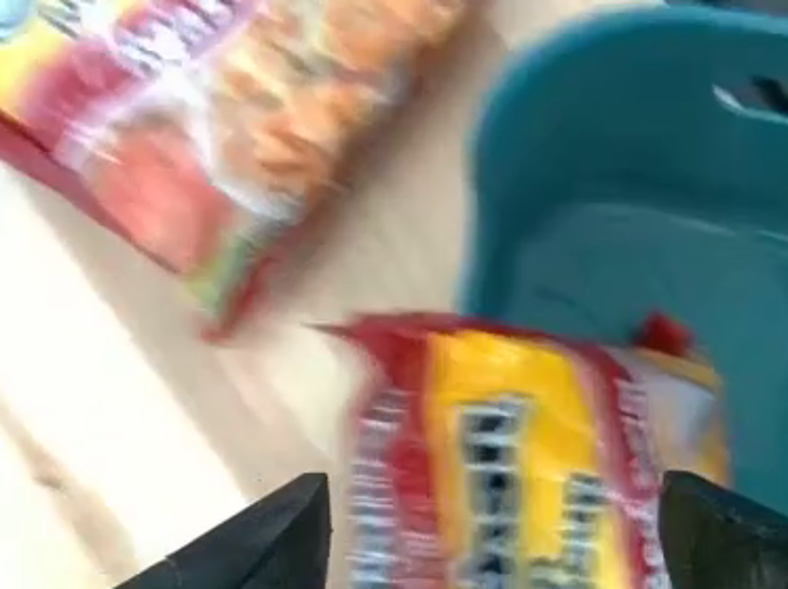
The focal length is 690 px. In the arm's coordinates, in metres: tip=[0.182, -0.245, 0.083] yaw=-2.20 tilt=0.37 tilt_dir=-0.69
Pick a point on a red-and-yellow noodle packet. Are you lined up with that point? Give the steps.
Red-and-yellow noodle packet: pixel (529, 528)
Going straight down, the gripper lands at: (503, 493)
Offset right in the image: about 0.005 m
Offset up in the image: about -0.007 m
Image right, in the arm's axes = (cos(yaw), sin(yaw)) = (cos(-2.20), sin(-2.20)) = (-0.589, -0.808)
Image up, in the arm's axes = (-sin(yaw), cos(yaw)) = (0.808, -0.589)
Move = offset right * image right + offset up * image up = 0.005 * (-0.589, -0.808) + (-0.007) * (0.808, -0.589) = (-0.009, 0.000) m
Goal = tip + move = (0.182, -0.245) + (-0.009, 0.000) = (0.173, -0.245) m
Length of the move = sqrt((-0.009)^2 + 0.000^2) = 0.009 m
Lined up (within 0.02 m)? 0.009 < 0.02, so yes
